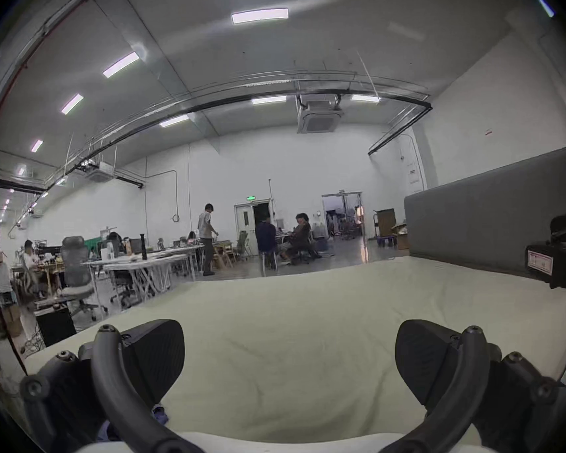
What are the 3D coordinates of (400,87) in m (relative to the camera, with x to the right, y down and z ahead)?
(3.780, -4.562, 4.235)

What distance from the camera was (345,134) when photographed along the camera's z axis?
284.41 inches

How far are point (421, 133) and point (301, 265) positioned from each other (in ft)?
24.218

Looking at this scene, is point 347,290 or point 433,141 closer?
point 347,290

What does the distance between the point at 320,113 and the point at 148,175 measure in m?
7.989

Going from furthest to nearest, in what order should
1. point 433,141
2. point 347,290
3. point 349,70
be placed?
point 433,141
point 349,70
point 347,290

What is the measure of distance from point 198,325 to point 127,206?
32.390ft

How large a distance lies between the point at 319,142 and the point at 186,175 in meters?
5.767

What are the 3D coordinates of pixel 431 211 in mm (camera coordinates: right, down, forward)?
(1038, -106, 1047)

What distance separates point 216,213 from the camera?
7.178m

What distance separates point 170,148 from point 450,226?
962.3 centimetres

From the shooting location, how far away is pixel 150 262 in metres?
1.032

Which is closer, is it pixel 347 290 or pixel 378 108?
pixel 347 290

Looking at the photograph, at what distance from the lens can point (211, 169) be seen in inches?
284.20

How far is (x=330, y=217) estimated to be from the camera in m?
7.432

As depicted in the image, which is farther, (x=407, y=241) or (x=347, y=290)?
(x=407, y=241)

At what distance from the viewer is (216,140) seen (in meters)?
6.900

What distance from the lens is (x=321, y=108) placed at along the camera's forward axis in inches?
140.23

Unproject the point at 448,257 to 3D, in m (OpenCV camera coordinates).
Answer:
(1.064, 0.199, 0.891)

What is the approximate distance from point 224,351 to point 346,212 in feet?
24.436

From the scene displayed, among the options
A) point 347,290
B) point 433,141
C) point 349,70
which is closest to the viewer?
point 347,290

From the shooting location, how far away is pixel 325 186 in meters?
7.216

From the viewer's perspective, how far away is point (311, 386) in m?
0.305
